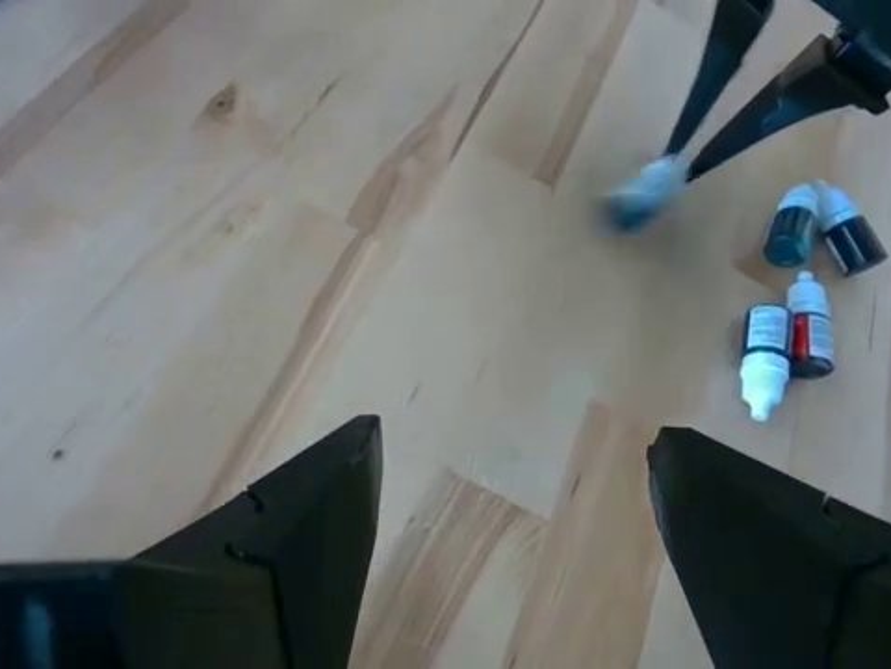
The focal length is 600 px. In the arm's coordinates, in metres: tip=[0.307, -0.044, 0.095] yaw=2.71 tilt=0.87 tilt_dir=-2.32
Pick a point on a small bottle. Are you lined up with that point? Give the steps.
Small bottle: at (769, 318)
Where the gripper would land if it went straight down: (399, 525)
Error right in the picture ~ 0.142 m
Error up in the picture ~ 0.084 m
Picture right, in the arm's axes = (cos(yaw), sin(yaw)) = (cos(2.71), sin(2.71)) = (-0.908, 0.418)
Picture up, in the arm's axes = (-sin(yaw), cos(yaw)) = (-0.418, -0.908)
Move = error right * picture right + error up * picture up = 0.142 * (-0.908, 0.418) + 0.084 * (-0.418, -0.908) = (-0.164, -0.017) m
Target = tip + move = (0.307, -0.044) + (-0.164, -0.017) = (0.143, -0.061) m
Length of the move = sqrt((-0.164)**2 + (-0.017)**2) = 0.165 m
Lined up (within 0.02 m)? 0.165 >= 0.02, so no
